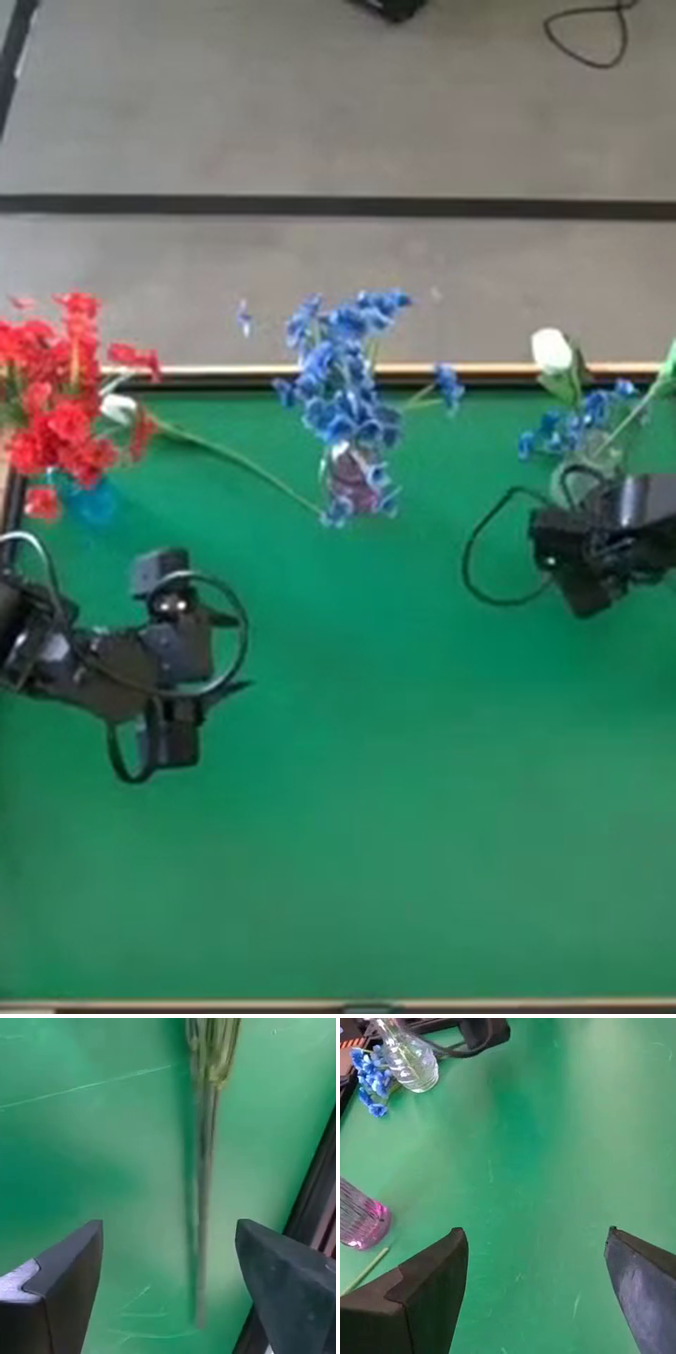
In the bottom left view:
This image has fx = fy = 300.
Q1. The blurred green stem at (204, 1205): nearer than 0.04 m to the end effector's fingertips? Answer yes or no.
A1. No.

